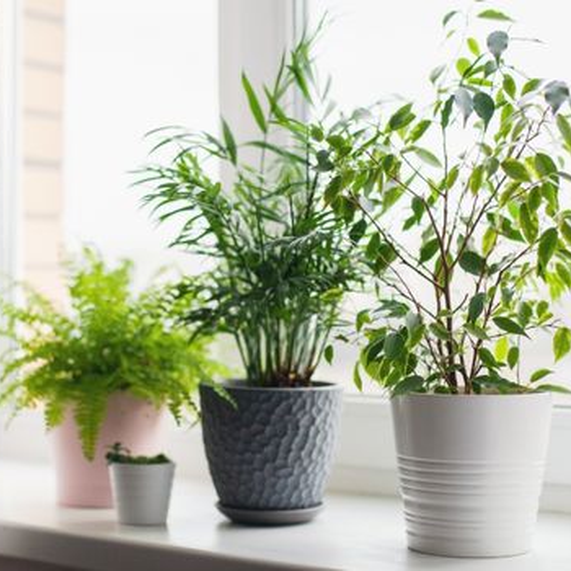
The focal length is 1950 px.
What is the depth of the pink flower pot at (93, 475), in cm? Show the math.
Edges: (112, 394), (111, 508)
Actual size ≈ 12.4 cm
Size in the image = √((112 − 111)² + (508 − 394)²) = 114 px
Distance from the camera = focal length × actual size ÷ size in the image = 1950 × 12.4 ÷ 114 = 212.1 cm
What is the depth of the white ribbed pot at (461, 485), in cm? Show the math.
Edges: (471, 394), (471, 558)
Actual size ≈ 15.2 cm
Size in the image = 558 − 394 = 164 px
Distance from the camera = focal length × actual size ÷ size in the image = 1950 × 15.2 ÷ 164 = 180.7 cm
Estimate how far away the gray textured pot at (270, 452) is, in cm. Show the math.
Edges: (271, 387), (271, 525)
Actual size ≈ 13.9 cm
Size in the image = 525 − 387 = 138 px
Distance from the camera = focal length × actual size ÷ size in the image = 1950 × 13.9 ÷ 138 = 196.4 cm
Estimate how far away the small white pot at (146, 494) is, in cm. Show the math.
Edges: (109, 476), (174, 476)
Actual size ≈ 6.6 cm
Size in the image = 174 − 109 = 65 px
Distance from the camera = focal length × actual size ÷ size in the image = 1950 × 6.6 ÷ 65 = 198.0 cm
